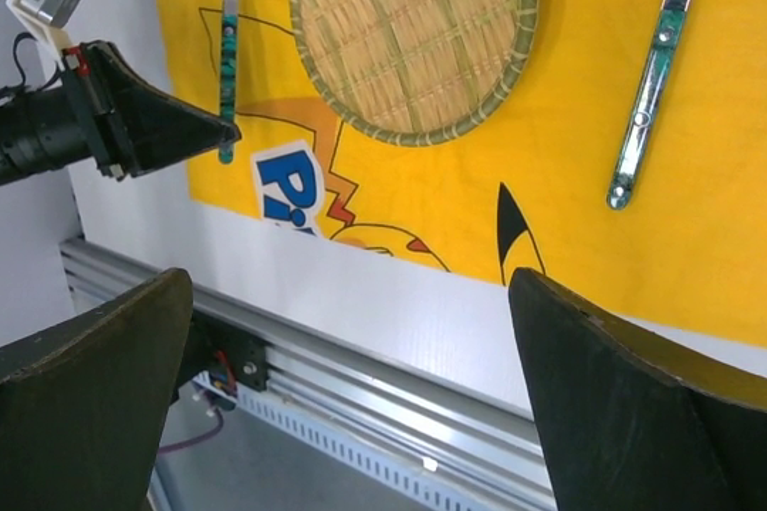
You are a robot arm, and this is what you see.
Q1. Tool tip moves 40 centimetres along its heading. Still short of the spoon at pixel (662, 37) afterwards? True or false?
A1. False

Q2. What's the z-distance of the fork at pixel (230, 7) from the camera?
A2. Around 45.1 centimetres.

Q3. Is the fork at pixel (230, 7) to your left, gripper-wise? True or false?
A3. True

